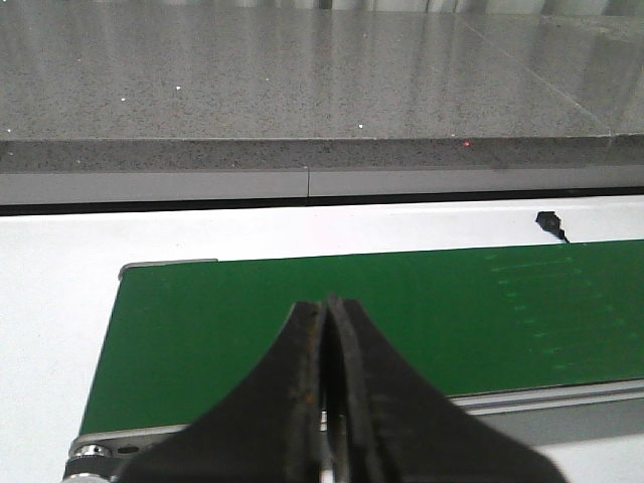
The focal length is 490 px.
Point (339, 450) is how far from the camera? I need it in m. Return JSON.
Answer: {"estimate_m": 0.105}
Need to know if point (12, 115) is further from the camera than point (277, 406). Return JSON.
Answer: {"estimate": true}
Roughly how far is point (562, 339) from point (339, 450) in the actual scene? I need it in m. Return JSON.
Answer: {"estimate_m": 0.323}
